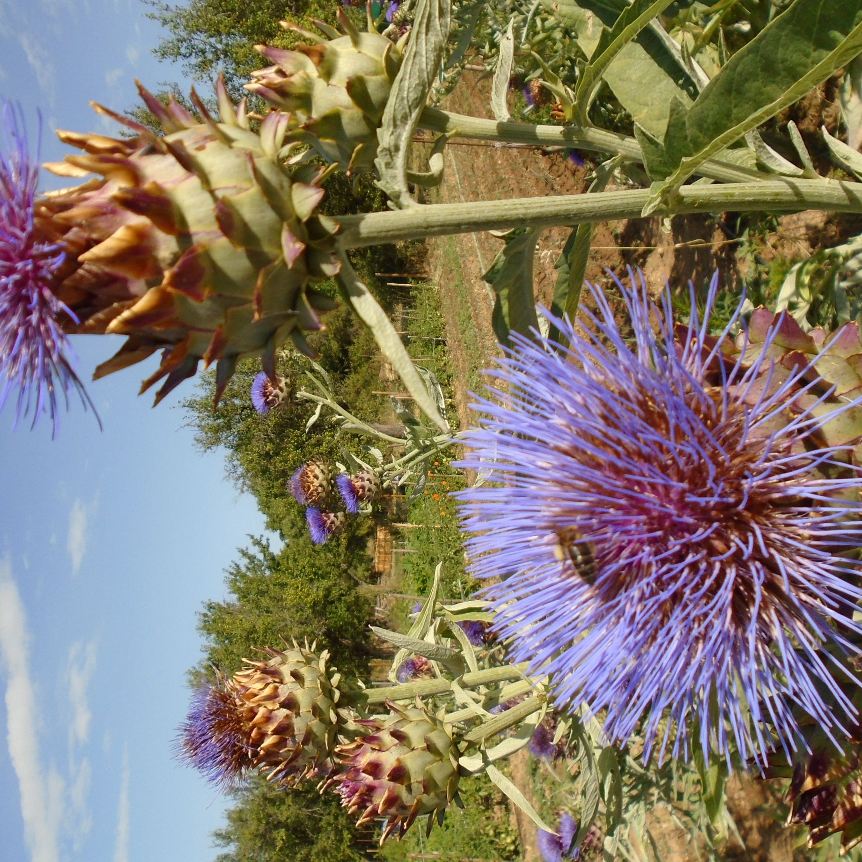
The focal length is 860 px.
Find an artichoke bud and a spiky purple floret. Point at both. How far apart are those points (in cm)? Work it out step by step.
Artichoke bud: pixel (191, 239), depth ≈ 25.1 cm
Spiky purple floret: pixel (676, 537), depth ≈ 26.0 cm
Gap across the image ≈ 16.9 cm
Depth gap = 26.0 − 25.1 = 0.9 cm
Straight-line distance = √(gap across the image² + depth gap²) = √(16.9² + 0.9²) = 16.9 cm
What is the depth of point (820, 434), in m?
0.256
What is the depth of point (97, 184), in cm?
25.6
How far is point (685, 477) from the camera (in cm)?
26.0
